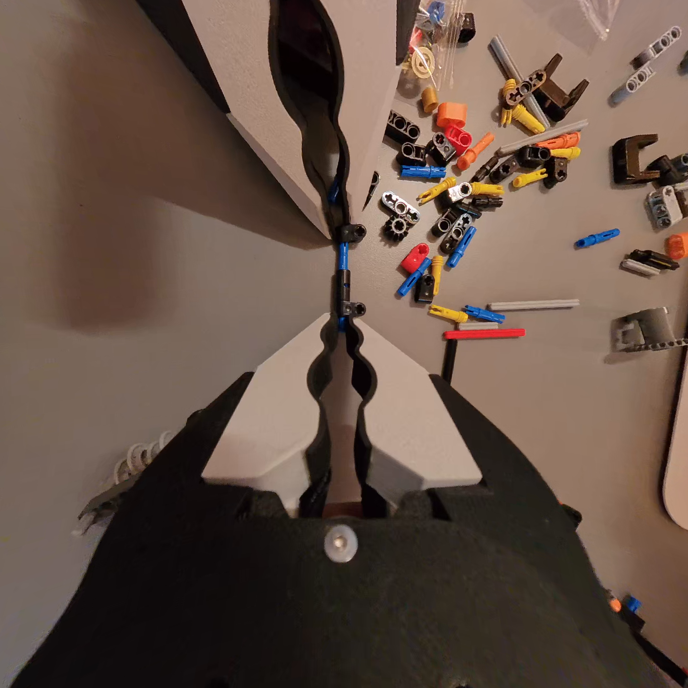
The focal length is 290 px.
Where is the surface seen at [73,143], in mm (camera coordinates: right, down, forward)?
(-126, -93, 134)

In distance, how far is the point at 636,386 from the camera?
0.181 metres

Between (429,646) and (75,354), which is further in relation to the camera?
(75,354)

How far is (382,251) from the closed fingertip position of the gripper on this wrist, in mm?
41

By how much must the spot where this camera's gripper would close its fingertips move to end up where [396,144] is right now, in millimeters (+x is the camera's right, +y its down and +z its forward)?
(28, -92, 2)

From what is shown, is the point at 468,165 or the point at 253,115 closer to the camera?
the point at 253,115

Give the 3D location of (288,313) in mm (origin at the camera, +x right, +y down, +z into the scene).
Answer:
(-29, -16, 152)

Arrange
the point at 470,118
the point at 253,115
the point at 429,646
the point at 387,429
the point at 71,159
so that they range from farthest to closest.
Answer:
the point at 470,118 > the point at 71,159 > the point at 253,115 > the point at 387,429 > the point at 429,646

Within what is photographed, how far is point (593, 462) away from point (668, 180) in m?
0.175

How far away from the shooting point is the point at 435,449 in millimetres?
70

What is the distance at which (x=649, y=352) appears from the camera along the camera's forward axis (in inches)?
7.14

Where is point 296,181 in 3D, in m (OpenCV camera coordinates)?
(-0.020, -0.068, 0.120)

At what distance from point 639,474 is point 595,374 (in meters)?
0.074

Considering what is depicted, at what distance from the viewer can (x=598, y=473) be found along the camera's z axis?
181 mm

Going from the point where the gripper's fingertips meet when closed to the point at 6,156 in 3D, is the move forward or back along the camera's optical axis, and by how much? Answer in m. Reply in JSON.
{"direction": "back", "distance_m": 0.021}

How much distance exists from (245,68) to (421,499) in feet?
0.440

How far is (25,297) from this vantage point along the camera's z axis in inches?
5.32

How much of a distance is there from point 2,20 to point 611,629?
0.281m

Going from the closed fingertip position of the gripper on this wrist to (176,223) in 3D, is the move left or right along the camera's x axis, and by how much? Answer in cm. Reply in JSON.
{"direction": "left", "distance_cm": 8.3}

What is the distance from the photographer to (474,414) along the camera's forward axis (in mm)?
79

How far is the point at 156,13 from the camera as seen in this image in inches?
3.25

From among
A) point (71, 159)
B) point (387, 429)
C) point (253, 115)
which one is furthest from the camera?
point (71, 159)

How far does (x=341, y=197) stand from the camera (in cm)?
13.7

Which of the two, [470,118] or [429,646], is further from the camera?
[470,118]

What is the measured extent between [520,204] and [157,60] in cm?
19.9

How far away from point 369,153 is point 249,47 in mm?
51

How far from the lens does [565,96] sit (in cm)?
15.6
